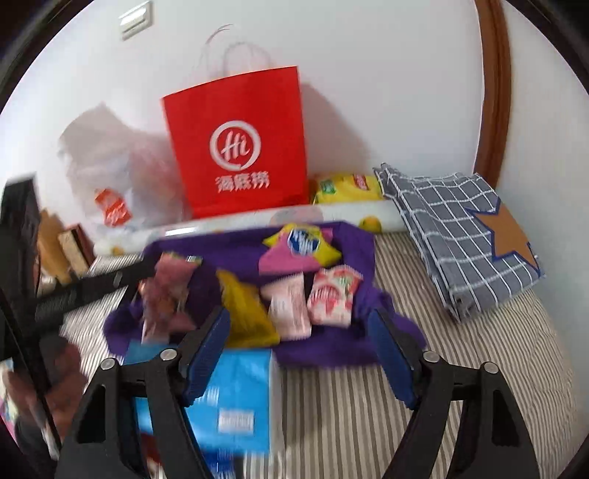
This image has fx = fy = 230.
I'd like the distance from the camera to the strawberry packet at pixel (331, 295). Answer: Looks like 9.2 in.
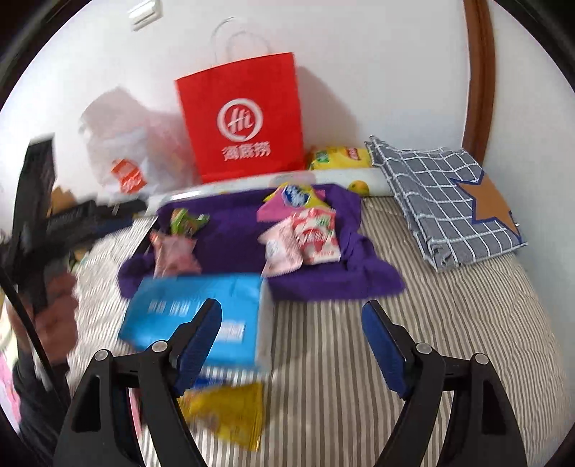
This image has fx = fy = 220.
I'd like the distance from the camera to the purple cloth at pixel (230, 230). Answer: Looks like 13.9 in.
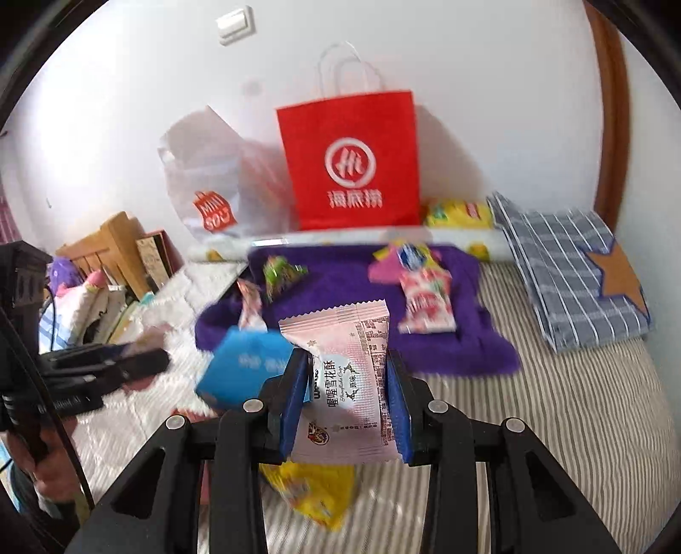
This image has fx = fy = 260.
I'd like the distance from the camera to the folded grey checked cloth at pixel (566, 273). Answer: Looks like 11.4 in.
